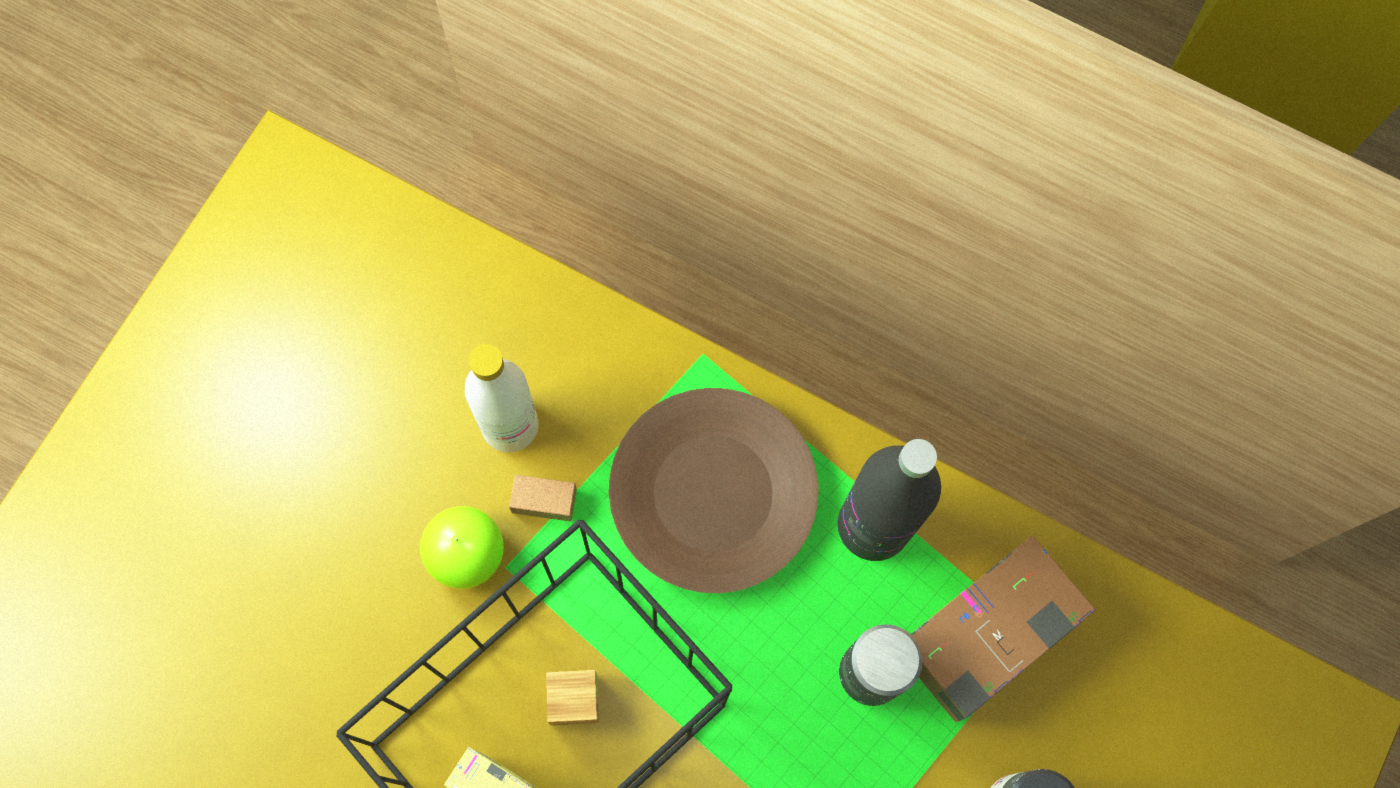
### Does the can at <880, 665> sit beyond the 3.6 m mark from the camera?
No.

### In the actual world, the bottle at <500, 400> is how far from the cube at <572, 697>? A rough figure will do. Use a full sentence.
In the real scene, the bottle at <500, 400> and the cube at <572, 697> are separated by 0.3 m, point to point.

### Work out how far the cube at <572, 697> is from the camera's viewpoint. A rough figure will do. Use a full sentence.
From the viewpoint of this photo, the cube at <572, 697> is 1.5 m away.

